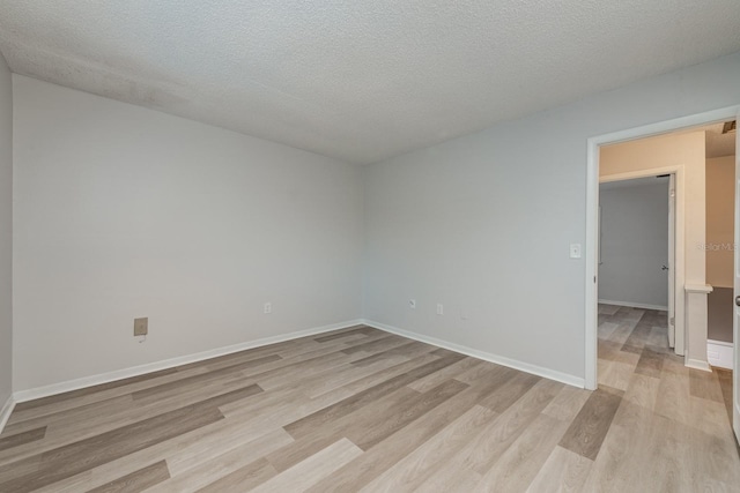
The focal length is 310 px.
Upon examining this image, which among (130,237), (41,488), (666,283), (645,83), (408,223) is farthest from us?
(666,283)

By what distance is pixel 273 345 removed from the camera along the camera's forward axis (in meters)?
3.51

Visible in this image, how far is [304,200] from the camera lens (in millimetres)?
3930

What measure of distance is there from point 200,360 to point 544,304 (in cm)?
331

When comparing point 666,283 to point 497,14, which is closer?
point 497,14

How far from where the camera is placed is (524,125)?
287 centimetres

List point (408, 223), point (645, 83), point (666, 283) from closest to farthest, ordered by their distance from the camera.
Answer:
point (645, 83) → point (408, 223) → point (666, 283)

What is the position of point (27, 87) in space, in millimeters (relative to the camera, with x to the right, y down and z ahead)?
(-2517, -1171, 2246)

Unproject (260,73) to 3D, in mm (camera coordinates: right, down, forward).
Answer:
(-771, -1223, 2158)

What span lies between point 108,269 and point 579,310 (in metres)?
3.95

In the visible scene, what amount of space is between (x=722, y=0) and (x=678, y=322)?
3.16 m

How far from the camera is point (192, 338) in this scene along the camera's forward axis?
9.90ft

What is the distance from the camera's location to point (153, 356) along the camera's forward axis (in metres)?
2.79

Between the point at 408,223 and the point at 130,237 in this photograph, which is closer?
the point at 130,237

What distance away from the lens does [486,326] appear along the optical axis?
3152 millimetres

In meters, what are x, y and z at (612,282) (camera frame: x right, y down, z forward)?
(5.06, 0.75, 6.39)

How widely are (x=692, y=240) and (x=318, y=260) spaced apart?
4.16 m

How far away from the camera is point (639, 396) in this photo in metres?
2.34

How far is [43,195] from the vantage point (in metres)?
2.30

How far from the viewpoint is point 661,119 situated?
216cm

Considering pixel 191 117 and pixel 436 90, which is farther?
pixel 191 117

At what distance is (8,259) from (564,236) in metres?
4.20

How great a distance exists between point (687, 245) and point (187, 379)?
5084 millimetres
